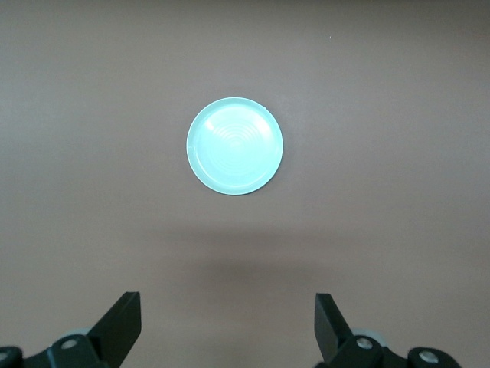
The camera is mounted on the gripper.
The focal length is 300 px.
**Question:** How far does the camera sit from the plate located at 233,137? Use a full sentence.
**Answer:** Along the camera's viewing axis, the plate located at 233,137 is 23 in out.

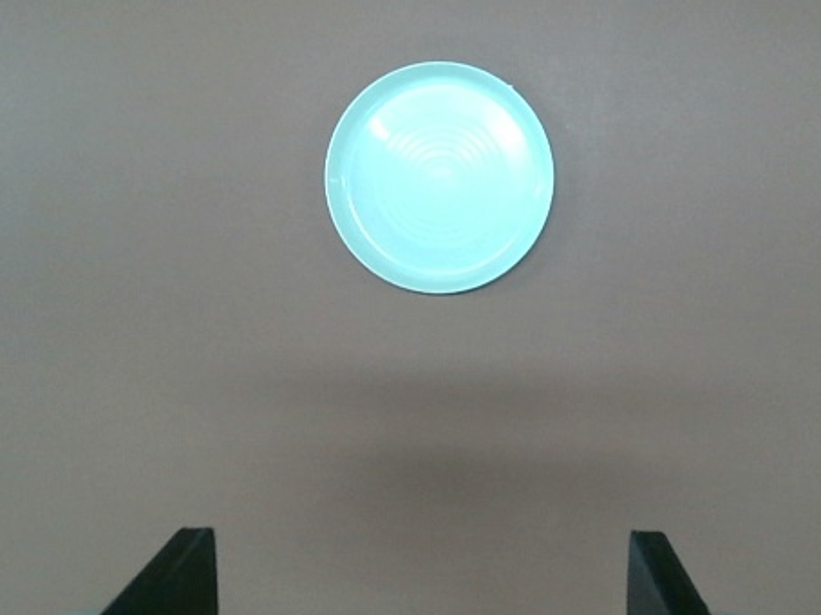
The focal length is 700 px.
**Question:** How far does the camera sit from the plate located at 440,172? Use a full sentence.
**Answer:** Along the camera's viewing axis, the plate located at 440,172 is 23 in out.

